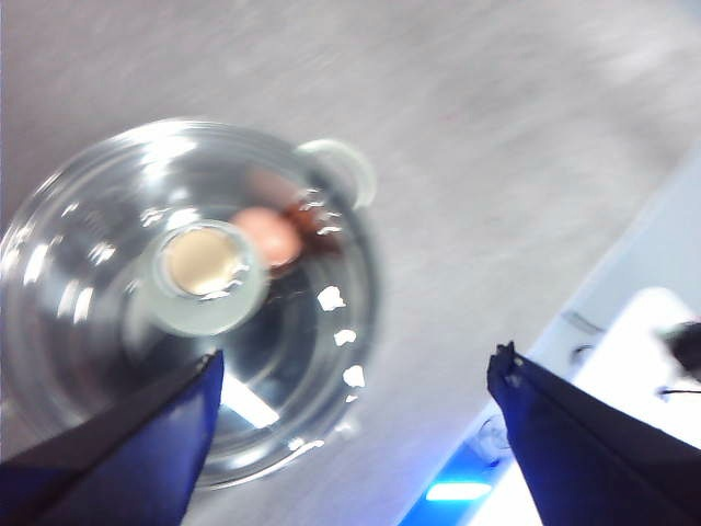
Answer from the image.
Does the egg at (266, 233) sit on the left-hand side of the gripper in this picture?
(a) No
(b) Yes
(b) Yes
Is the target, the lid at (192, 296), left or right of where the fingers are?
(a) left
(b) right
(a) left
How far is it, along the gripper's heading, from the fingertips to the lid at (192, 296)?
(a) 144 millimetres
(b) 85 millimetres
(a) 144 millimetres
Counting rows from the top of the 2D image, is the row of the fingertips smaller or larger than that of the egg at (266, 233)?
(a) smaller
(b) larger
(b) larger
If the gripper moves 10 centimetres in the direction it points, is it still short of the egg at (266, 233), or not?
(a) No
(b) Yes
(b) Yes
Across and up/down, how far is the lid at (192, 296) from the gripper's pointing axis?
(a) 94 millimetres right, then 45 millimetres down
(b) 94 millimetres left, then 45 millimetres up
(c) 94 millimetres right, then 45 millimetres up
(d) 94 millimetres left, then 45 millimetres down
(d) 94 millimetres left, then 45 millimetres down
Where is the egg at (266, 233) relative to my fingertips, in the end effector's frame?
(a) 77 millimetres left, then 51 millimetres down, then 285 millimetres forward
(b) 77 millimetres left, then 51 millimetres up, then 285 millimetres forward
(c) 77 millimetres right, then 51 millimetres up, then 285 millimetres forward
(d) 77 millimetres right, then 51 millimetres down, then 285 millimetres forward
(a) 77 millimetres left, then 51 millimetres down, then 285 millimetres forward
